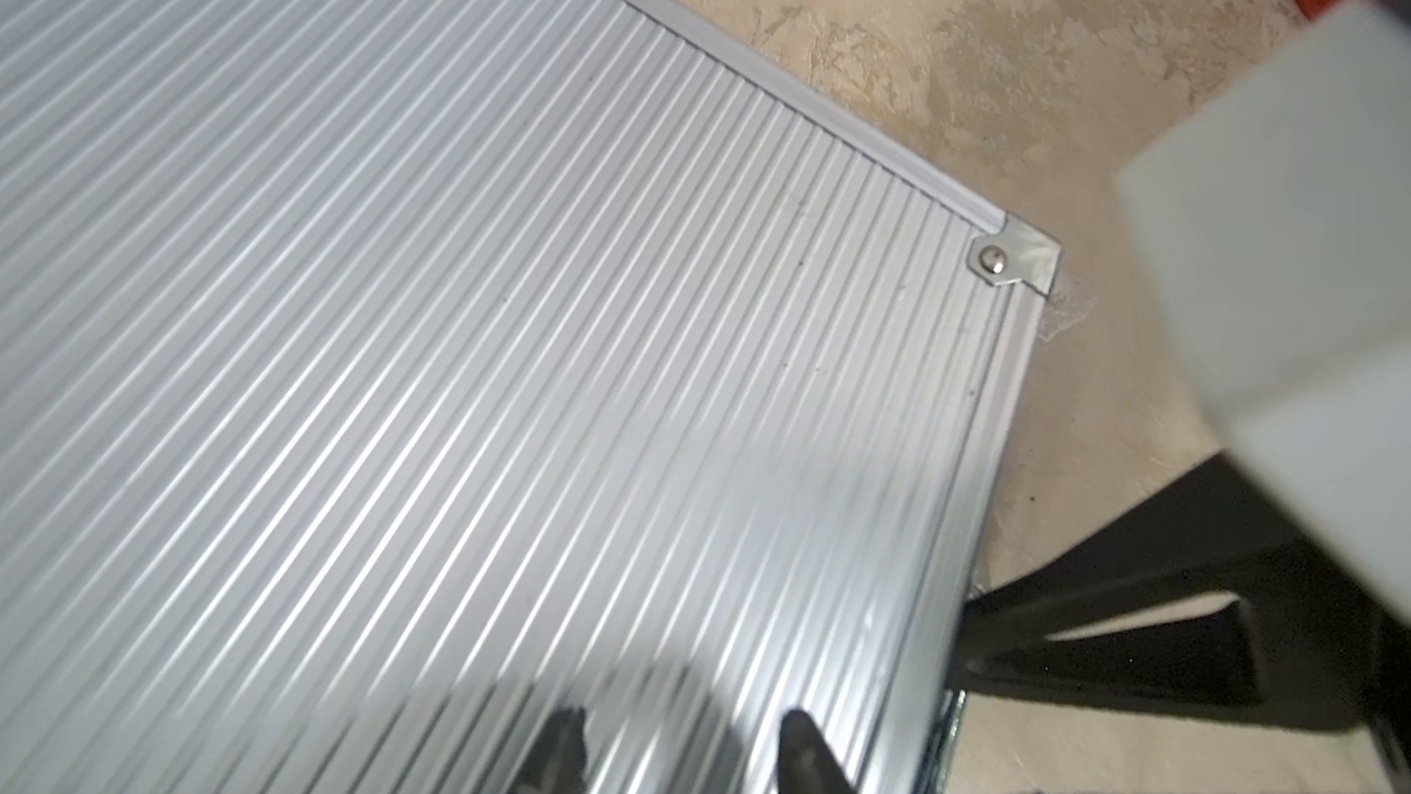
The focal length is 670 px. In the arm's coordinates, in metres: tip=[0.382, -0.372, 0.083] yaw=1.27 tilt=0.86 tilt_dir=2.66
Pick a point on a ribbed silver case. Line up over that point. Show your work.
Ribbed silver case: at (377, 364)
Where the gripper would land: (679, 734)
Offset right in the picture ≈ -0.050 m
Offset up in the picture ≈ 0.051 m
Picture right, in the arm's axes = (cos(yaw), sin(yaw)) = (cos(1.27), sin(1.27)) = (0.296, 0.955)
Picture up, in the arm's axes = (-sin(yaw), cos(yaw)) = (-0.955, 0.296)
Move = offset right · picture right + offset up · picture up = -0.050 · (0.296, 0.955) + 0.051 · (-0.955, 0.296) = (-0.064, -0.033) m
Goal = tip + move = (0.382, -0.372) + (-0.064, -0.033) = (0.318, -0.405) m
Length of the move = √((-0.064)² + (-0.033)²) = 0.072 m
Lined up already (within 0.02 m)? 0.072 ≥ 0.02, so no
